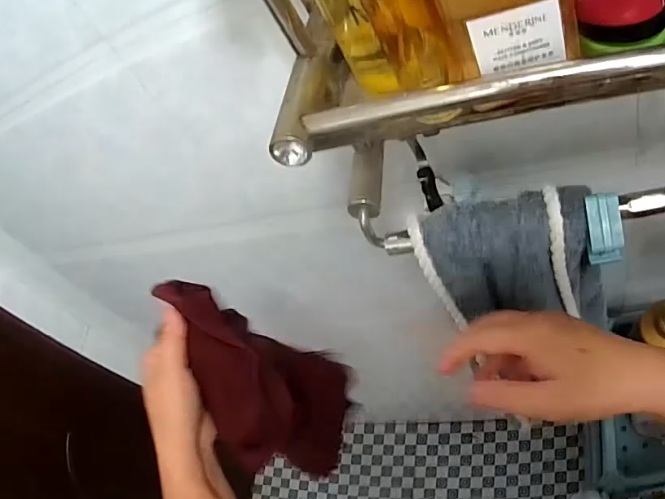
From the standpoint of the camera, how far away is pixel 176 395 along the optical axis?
1.120ft

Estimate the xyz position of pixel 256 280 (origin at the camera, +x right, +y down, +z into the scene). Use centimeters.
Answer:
(-11.9, 5.0, 78.6)

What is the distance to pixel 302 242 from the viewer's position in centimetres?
68.7

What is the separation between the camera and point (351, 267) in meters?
0.741

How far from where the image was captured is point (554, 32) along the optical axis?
0.725 feet

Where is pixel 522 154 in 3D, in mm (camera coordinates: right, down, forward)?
(185, -90, 458)

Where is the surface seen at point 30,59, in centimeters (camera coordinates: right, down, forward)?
(-32.7, -19.0, 43.6)

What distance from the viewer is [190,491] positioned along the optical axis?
13.20 inches

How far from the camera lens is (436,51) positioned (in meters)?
0.252

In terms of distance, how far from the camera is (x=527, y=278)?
0.349 metres

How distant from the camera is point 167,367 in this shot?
34.7 cm

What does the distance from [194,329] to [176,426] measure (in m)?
0.075

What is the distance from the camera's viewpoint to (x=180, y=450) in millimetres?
339
